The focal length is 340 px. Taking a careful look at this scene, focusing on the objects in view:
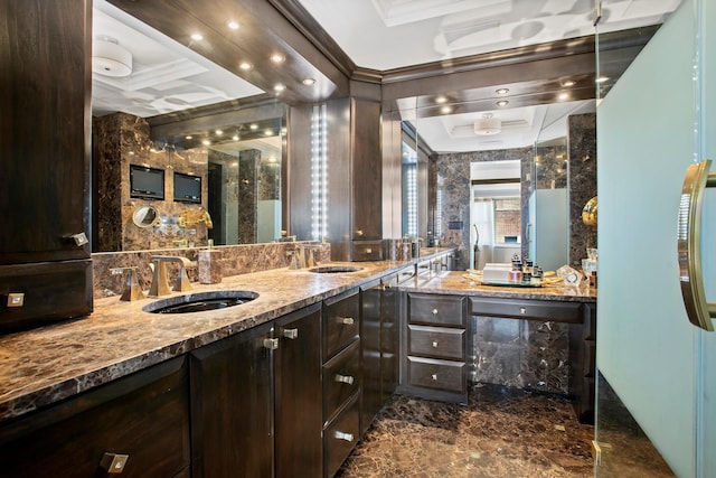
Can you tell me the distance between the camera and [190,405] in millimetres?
827

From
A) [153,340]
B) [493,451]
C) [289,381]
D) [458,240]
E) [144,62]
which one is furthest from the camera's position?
[458,240]

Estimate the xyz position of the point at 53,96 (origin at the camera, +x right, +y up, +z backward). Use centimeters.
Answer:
(-83, 39, -93)

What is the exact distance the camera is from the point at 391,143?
126 inches

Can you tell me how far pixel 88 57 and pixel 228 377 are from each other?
40.9 inches

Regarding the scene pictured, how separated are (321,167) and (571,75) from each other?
1.97m

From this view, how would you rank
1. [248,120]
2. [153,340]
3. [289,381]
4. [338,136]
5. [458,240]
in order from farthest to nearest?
[458,240] → [338,136] → [248,120] → [289,381] → [153,340]

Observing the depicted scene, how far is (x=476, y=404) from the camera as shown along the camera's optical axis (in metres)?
2.42

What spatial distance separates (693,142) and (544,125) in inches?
114

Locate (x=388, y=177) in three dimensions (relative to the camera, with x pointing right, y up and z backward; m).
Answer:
(0.29, 0.58, -3.19)

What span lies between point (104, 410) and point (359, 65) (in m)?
2.75

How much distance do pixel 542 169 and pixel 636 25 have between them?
2404 millimetres

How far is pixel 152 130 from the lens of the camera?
1.52 metres

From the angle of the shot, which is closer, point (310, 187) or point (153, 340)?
point (153, 340)

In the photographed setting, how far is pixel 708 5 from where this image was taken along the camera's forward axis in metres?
0.76

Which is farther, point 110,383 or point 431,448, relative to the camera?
point 431,448

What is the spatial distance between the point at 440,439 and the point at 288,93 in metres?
2.55

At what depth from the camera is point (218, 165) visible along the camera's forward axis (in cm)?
191

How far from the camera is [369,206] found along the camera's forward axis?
2.96 m

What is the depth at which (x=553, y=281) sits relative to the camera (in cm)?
267

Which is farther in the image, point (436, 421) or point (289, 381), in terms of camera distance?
point (436, 421)

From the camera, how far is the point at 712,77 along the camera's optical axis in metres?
0.75

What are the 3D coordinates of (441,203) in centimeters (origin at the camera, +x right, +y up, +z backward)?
(108, 46, -441)
